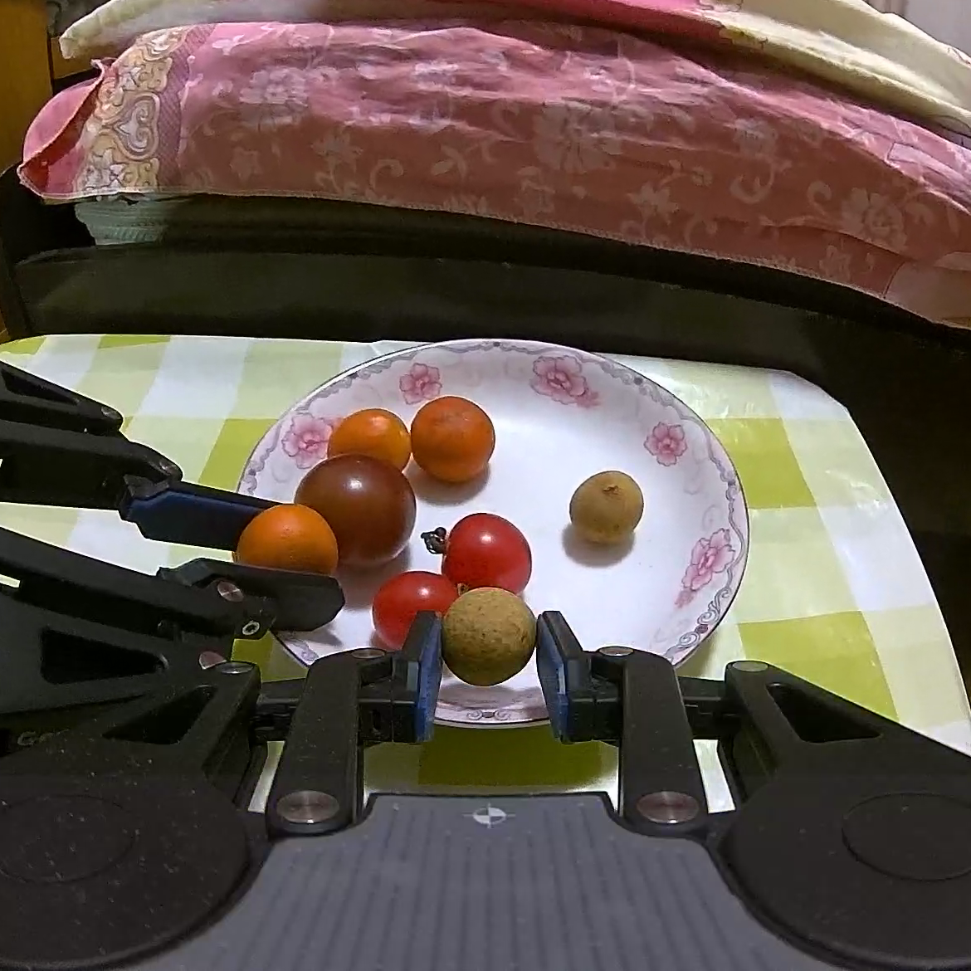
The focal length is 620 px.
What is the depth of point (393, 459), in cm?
23.4
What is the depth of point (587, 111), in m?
0.26
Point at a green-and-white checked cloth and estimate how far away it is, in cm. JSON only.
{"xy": [836, 602], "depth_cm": 21.3}
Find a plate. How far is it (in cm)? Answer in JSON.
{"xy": [569, 414], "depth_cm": 27.3}
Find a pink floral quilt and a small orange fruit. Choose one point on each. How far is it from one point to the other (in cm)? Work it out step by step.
Pink floral quilt: at (564, 126), depth ≈ 26.4 cm
Small orange fruit: at (375, 433), depth ≈ 23.2 cm
Gap across the image ≈ 17.3 cm
Depth gap = 26.4 - 23.2 = 3.2 cm
Straight-line distance = sqrt(gap across the image^2 + depth gap^2) = sqrt(17.3^2 + 3.2^2) = 17.6 cm
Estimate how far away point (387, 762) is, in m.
0.17
